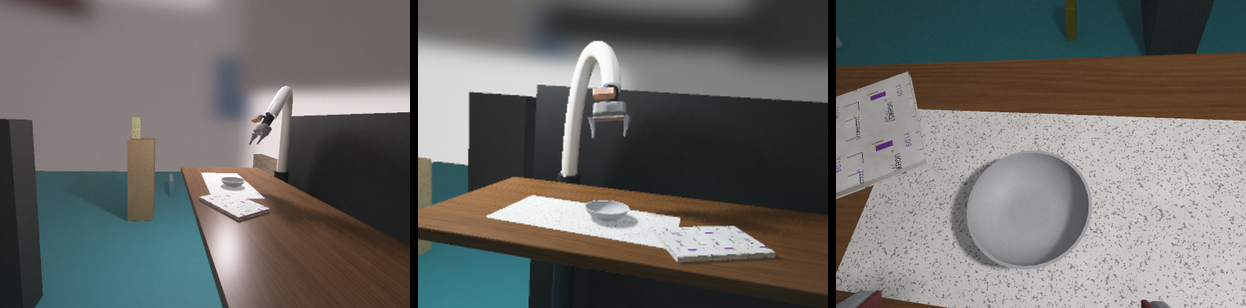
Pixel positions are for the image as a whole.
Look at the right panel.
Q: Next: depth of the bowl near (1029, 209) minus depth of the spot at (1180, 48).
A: about -123 cm
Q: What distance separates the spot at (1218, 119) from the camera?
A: about 38 cm
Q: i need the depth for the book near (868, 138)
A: about 41 cm
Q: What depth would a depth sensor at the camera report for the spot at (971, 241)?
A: about 34 cm
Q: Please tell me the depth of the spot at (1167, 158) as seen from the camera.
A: about 36 cm
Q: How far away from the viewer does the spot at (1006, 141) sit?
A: about 40 cm
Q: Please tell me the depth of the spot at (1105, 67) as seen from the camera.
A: about 44 cm
